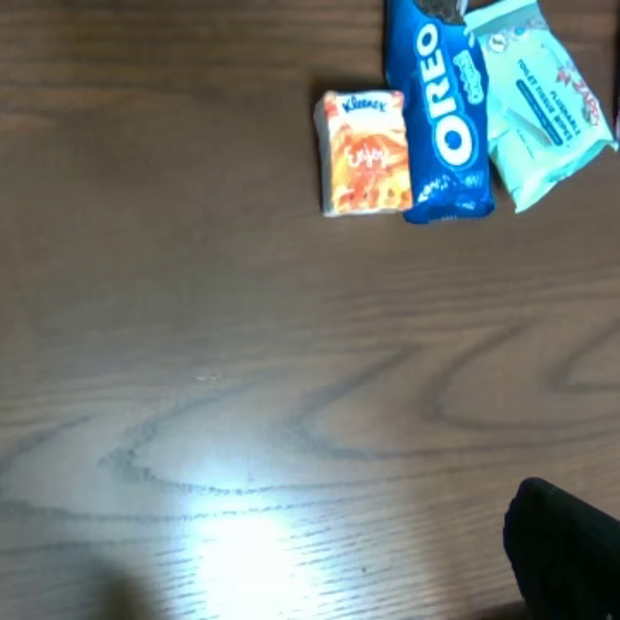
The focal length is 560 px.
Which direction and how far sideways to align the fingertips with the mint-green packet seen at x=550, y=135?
That's 19.6 cm to the right.
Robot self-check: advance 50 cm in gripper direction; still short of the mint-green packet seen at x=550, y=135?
No
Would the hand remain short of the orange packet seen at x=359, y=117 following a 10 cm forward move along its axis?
Yes
